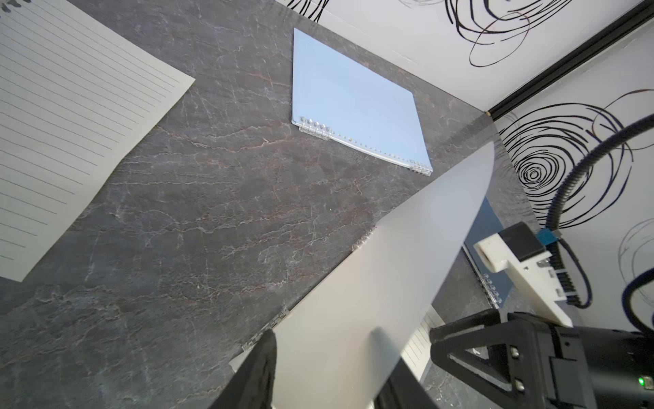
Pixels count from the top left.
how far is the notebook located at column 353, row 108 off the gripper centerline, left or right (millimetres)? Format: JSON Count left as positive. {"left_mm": -44}
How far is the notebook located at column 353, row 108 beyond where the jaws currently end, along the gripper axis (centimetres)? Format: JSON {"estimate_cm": 32.6}
